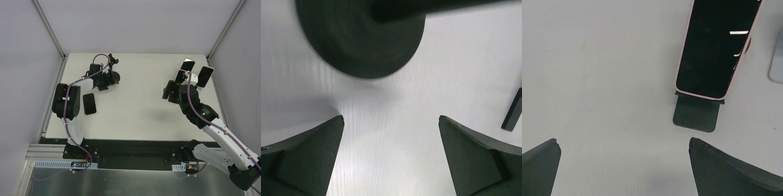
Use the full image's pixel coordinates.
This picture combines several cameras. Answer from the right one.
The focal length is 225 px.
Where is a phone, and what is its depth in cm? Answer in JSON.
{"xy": [720, 39], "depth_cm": 26.7}
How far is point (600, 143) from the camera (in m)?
0.403
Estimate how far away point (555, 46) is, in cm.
48.7
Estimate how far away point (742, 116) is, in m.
0.362
